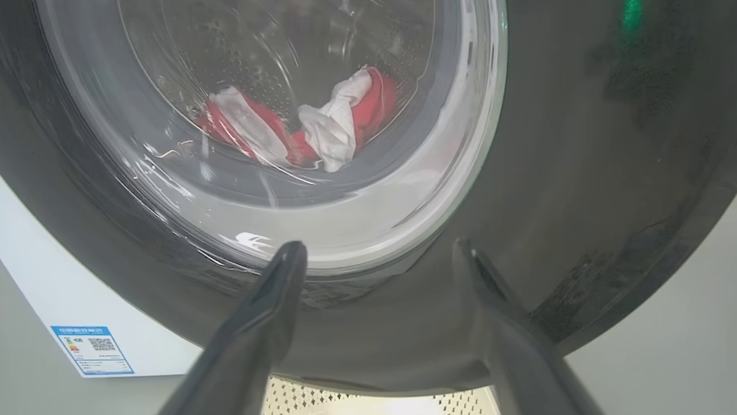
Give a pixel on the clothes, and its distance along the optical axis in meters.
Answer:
(325, 125), 0.424 meters

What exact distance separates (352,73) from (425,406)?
453 mm

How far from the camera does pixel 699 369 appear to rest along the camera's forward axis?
60.0 centimetres

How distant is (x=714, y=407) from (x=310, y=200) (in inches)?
27.50

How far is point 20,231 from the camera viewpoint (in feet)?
1.206

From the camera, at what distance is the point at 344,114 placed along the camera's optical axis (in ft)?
1.363

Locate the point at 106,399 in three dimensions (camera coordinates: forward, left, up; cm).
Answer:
(52.5, 36.8, -27.1)

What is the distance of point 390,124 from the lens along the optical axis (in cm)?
39.6

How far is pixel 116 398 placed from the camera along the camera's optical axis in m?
0.528

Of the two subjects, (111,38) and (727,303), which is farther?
(727,303)

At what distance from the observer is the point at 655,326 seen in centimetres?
66.8

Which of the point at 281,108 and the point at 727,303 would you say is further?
the point at 727,303

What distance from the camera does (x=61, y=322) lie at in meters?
0.455

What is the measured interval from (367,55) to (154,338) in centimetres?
44.1

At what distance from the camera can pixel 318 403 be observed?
51.9 cm

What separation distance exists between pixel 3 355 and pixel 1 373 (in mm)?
33

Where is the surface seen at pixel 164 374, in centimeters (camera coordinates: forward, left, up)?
(53.9, 29.2, -24.0)
